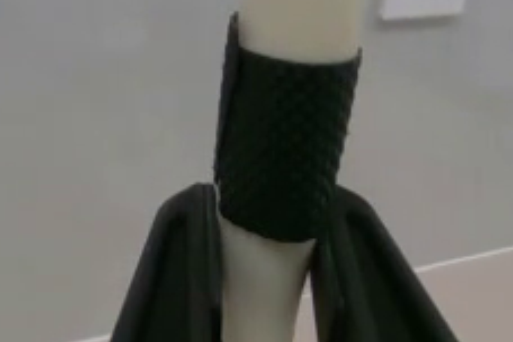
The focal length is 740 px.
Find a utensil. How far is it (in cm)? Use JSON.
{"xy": [298, 136], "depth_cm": 9.9}
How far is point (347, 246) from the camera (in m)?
0.103
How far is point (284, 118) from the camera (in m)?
0.099
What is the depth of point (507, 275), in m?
0.599
